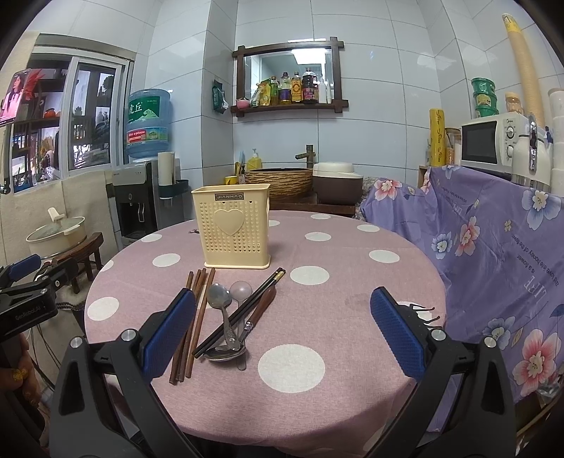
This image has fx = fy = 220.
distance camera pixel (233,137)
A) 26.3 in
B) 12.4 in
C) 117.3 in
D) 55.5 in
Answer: D
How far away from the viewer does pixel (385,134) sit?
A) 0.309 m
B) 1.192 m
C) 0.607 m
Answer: B
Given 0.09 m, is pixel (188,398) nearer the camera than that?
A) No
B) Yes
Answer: A
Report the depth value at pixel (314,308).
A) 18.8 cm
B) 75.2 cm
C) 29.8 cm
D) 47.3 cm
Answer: C
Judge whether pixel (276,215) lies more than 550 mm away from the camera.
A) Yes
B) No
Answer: A
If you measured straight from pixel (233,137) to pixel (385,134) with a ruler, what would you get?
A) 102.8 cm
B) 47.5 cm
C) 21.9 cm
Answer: A
